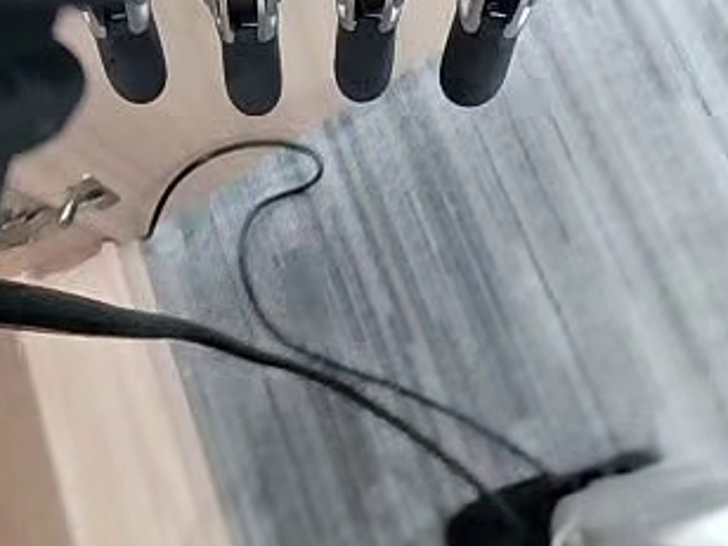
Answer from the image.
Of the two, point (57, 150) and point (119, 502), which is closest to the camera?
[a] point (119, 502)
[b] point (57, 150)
b
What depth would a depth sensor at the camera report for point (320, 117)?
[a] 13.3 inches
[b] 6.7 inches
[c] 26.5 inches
c
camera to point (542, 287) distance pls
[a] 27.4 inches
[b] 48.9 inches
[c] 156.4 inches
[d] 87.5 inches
a
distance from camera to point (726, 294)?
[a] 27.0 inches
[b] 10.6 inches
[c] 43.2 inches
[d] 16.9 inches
a
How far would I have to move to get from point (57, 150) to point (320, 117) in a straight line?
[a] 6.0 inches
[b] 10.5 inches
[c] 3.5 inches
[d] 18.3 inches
b
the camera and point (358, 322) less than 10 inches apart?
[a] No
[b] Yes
a
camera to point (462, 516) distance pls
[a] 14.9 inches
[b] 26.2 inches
b
